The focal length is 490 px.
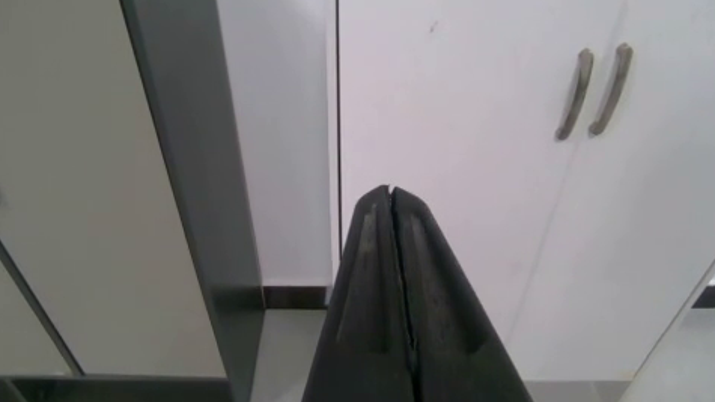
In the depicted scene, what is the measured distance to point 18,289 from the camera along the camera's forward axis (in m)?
0.650

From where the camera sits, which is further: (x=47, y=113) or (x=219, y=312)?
(x=219, y=312)

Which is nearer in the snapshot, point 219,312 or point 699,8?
point 699,8

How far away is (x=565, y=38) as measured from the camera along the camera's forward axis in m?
0.459

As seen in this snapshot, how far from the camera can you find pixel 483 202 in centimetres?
57.1

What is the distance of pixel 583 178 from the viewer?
552mm

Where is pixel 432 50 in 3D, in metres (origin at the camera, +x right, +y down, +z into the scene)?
(0.070, -0.139, 0.465)

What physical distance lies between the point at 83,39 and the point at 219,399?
65.5 cm

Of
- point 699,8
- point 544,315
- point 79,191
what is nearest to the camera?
point 699,8

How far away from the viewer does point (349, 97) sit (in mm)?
493

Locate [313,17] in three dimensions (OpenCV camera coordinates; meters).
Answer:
(-0.062, -0.258, 0.705)

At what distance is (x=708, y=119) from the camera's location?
0.510 meters

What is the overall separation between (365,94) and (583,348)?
1.775 ft

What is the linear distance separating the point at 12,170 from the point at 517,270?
0.608 m

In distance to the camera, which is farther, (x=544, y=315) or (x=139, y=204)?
(x=544, y=315)

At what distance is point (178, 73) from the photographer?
547mm

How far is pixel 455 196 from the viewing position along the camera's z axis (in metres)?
0.565

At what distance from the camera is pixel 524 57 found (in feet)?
1.541

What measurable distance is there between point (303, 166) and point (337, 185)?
1.010 feet

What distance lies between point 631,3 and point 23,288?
0.779 metres

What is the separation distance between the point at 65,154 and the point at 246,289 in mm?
426

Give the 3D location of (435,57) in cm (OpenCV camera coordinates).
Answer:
(7.3, -13.4, 47.0)

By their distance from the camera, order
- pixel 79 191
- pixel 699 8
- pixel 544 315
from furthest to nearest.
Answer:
1. pixel 544 315
2. pixel 79 191
3. pixel 699 8
